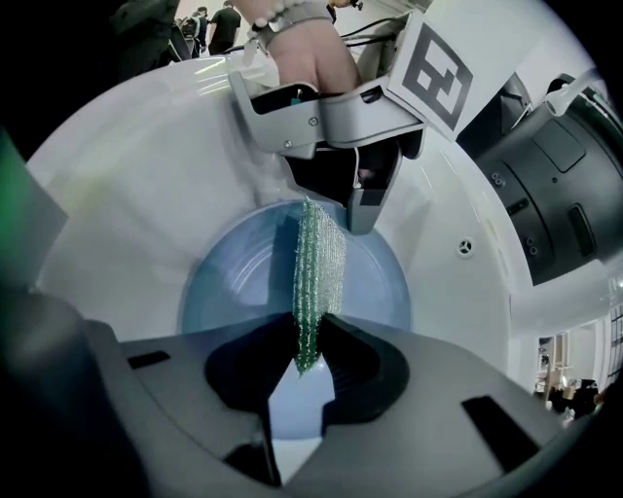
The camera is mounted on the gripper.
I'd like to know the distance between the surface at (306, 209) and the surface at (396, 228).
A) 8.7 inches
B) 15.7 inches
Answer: A) 8.7 inches
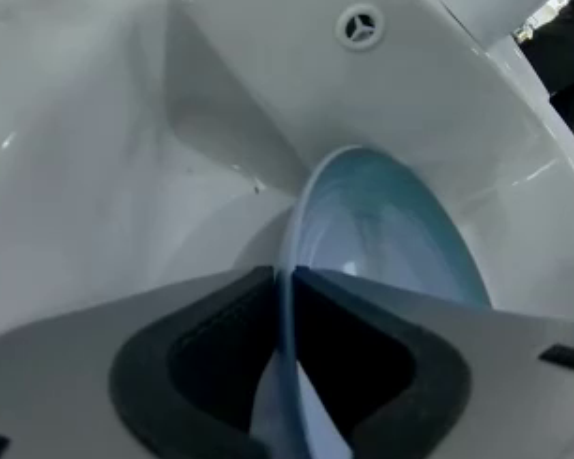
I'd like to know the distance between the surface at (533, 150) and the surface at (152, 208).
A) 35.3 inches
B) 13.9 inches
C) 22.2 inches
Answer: B) 13.9 inches
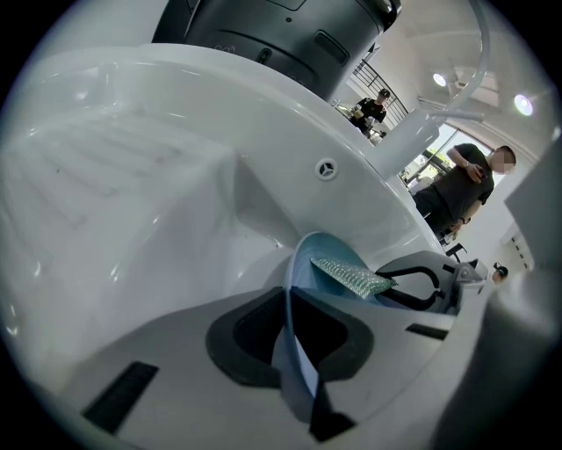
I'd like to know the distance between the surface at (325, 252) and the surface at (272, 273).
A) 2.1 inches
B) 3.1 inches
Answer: B) 3.1 inches
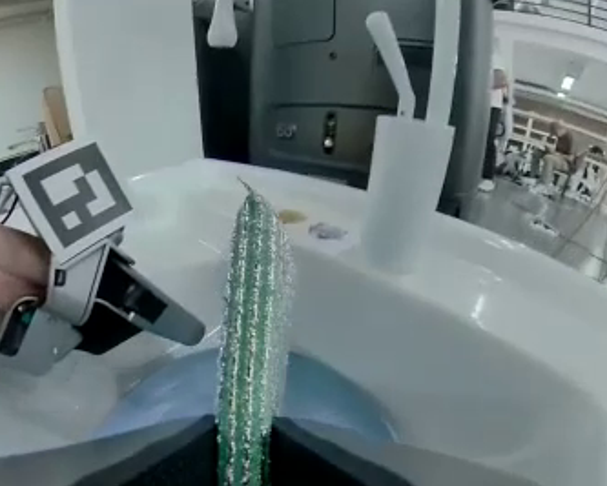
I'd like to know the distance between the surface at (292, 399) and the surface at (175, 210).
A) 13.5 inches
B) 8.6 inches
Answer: A) 13.5 inches
